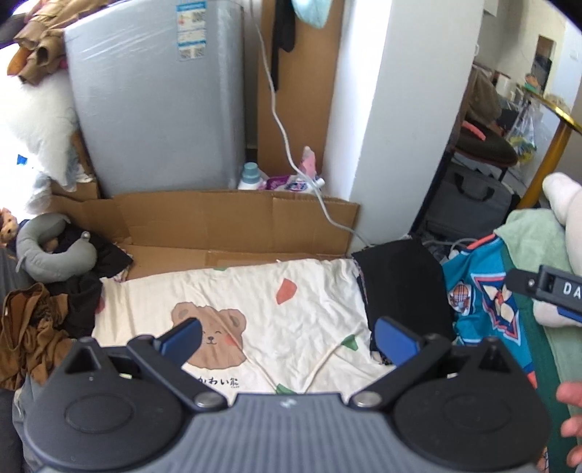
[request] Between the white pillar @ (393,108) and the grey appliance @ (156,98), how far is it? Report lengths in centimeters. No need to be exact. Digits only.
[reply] 54
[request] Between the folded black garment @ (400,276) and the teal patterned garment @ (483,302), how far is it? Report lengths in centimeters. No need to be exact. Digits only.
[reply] 23
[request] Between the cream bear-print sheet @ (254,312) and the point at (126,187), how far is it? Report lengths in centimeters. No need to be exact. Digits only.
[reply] 53
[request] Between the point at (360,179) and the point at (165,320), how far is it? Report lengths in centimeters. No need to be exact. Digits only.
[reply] 61
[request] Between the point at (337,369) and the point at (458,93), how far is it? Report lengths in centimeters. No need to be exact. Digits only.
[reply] 71
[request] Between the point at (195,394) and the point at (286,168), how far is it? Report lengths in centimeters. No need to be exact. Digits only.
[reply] 92
